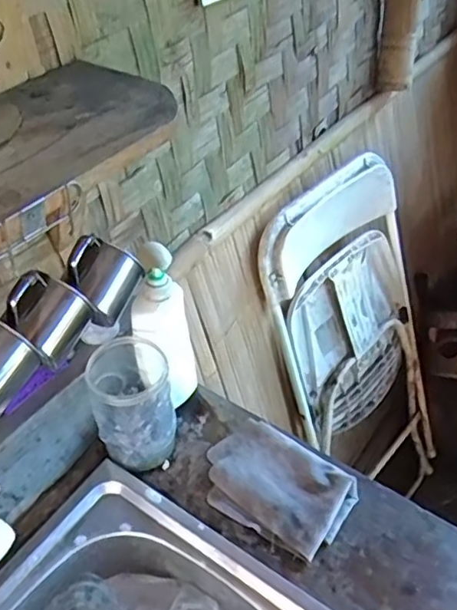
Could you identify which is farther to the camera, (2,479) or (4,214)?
(2,479)

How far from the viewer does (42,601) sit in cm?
67.5

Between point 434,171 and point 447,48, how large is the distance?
1.302ft

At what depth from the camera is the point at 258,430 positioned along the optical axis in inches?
31.60

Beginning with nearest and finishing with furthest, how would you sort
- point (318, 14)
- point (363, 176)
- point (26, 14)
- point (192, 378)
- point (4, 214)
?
point (4, 214) < point (26, 14) < point (192, 378) < point (318, 14) < point (363, 176)

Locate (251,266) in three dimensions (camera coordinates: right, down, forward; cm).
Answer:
(4.2, -7.2, 111.5)

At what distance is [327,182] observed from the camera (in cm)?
123.8

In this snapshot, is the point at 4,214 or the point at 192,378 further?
the point at 192,378

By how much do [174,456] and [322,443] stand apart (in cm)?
60.0

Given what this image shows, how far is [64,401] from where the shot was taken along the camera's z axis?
0.731 m

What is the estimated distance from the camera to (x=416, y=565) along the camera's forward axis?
26.90 inches

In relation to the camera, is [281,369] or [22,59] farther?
[281,369]

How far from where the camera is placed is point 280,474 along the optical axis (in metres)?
0.751

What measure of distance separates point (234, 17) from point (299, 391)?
0.736 metres

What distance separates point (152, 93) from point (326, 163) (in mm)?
712

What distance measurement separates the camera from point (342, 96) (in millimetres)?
1288

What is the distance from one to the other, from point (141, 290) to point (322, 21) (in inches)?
28.08

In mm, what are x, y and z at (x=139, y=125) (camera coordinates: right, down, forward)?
(-87, -174, 571)

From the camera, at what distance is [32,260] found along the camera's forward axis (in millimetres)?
725

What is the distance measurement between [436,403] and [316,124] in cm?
95.8

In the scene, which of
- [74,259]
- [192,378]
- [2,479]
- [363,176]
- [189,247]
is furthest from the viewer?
[363,176]

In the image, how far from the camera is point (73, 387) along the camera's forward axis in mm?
732

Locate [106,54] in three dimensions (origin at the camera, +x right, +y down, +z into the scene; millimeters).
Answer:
(-153, -312, 732)
